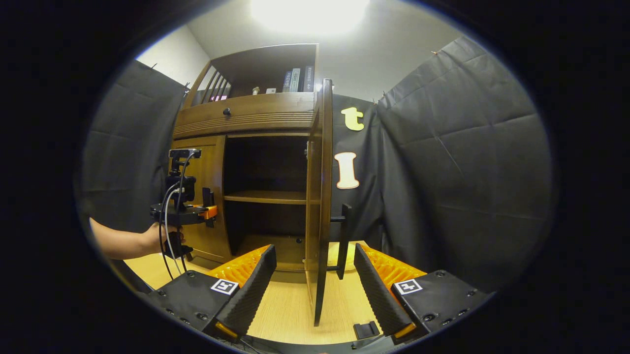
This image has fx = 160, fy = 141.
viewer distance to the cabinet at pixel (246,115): 43.3 cm
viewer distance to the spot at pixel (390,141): 107.5 cm
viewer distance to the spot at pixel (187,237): 44.6 cm
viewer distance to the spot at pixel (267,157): 77.6 cm
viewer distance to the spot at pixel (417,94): 68.9 cm
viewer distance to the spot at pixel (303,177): 79.0 cm
